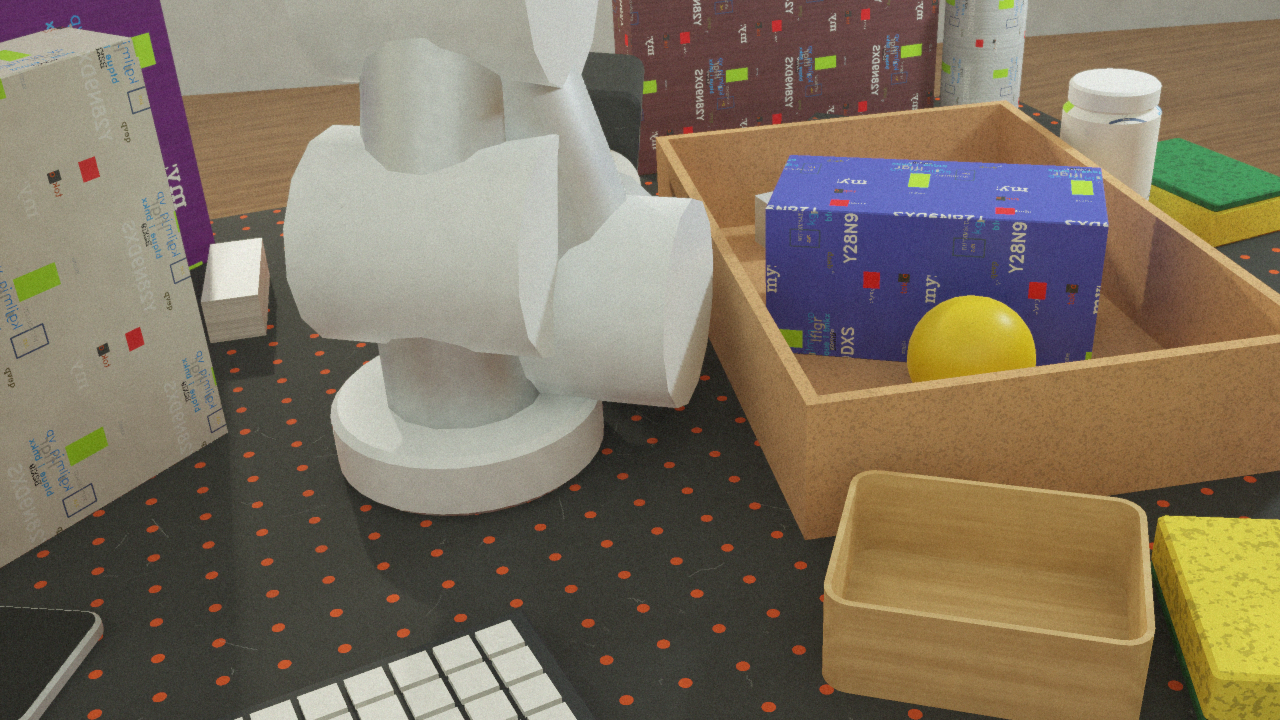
depth reading for the block at (x=236, y=290) (mm)	834
farther from camera (the box at (x=931, y=250) vs the sponge at (x=1214, y=193))	sponge
distance from camera to the tray at (x=989, y=578) (mm)	585
the point at (x=993, y=516) z-depth (mm)	581
distance the point at (x=913, y=59) to the tray at (x=989, y=578) (mm)	612
the point at (x=1269, y=381) distance from the sponge at (x=1214, y=193) (mm)	299
viewer distance to the point at (x=1157, y=165) (mm)	932
